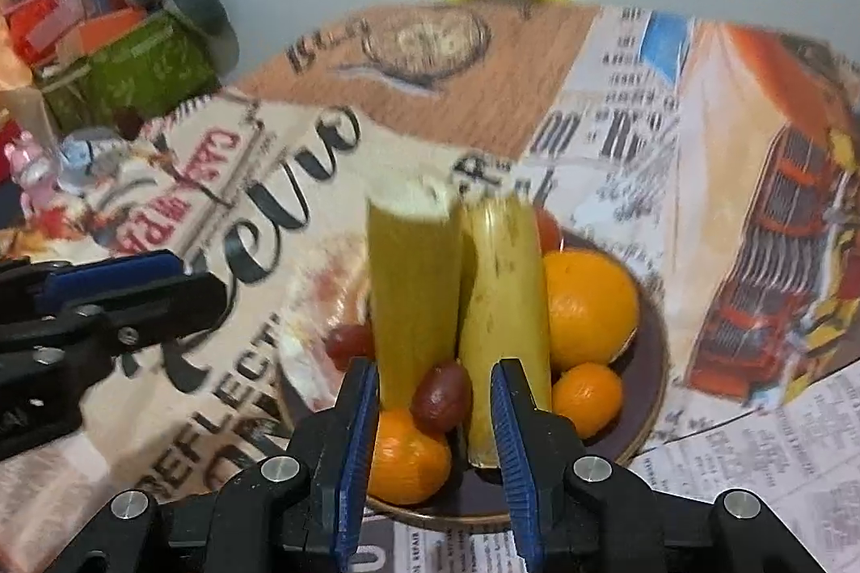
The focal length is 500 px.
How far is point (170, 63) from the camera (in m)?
1.328
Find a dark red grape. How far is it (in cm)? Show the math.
Pixel: (441, 396)
Edges: (413, 420), (470, 381)
Span in the image = sqrt((470 - 413)^2 + (420 - 381)^2) = 69 px
Real span: about 2.5 cm
Distance = focal length * real span / span in the image = 500 * 2.5 / 69 = 18.1 cm
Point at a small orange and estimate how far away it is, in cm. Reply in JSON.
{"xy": [409, 467], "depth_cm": 16.8}
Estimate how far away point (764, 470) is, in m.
0.168
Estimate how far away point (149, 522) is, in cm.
6.0
